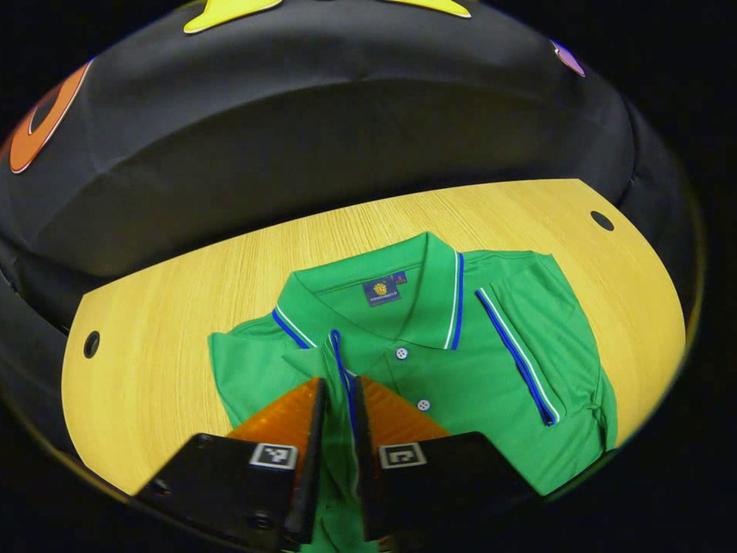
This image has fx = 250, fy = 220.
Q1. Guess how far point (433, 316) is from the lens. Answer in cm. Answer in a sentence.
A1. Relative to the camera, point (433, 316) sits at a depth of 17.8 cm.

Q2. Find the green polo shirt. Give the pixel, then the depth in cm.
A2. (468, 369), 14.9 cm

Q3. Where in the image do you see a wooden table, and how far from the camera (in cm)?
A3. (162, 345), 18.3 cm

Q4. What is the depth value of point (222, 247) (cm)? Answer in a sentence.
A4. Looking through the camera, point (222, 247) is about 27.3 cm away.

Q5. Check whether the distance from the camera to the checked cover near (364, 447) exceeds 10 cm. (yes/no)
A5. There isn't a checked cover in this view.

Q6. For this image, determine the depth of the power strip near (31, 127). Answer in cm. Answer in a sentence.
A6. I don't see the power strip anywhere in the frame.

